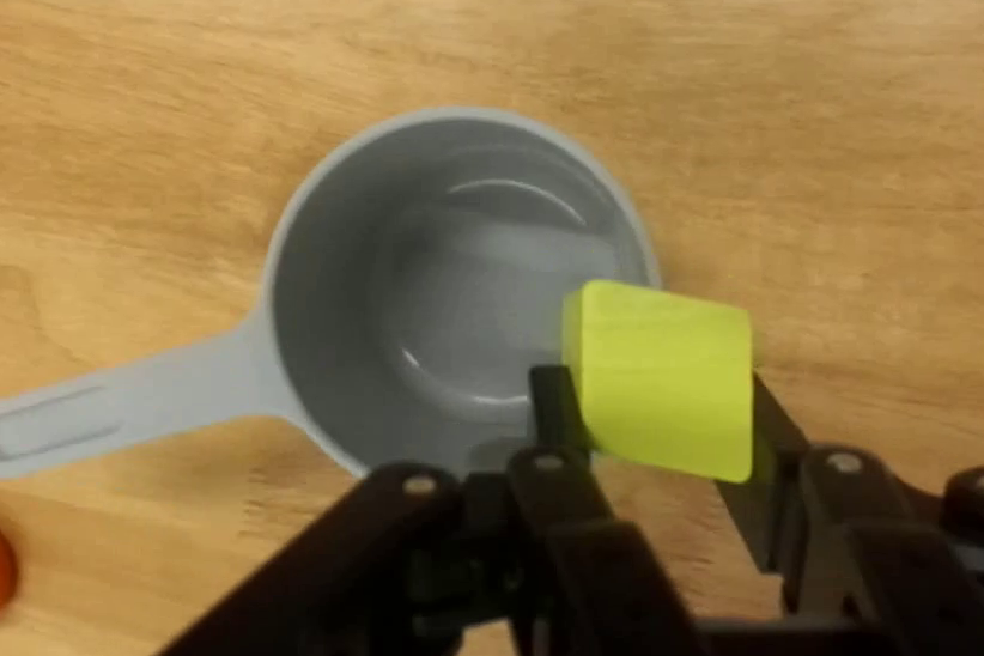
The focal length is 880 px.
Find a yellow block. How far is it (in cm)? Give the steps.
Pixel: (663, 380)
Edge pixels: (643, 463), (677, 294)
Size in pixels = √((677 − 643)² + (463 − 294)²) = 172 px
Physical size ≈ 3.2 cm
Distance from the camera = focal length × physical size ÷ size in pixels = 880 × 3.2 ÷ 172 = 16.4 cm
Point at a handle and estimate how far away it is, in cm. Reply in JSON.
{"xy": [119, 410], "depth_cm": 20.1}
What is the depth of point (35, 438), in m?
0.208
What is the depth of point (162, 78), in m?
0.253
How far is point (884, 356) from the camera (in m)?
0.226
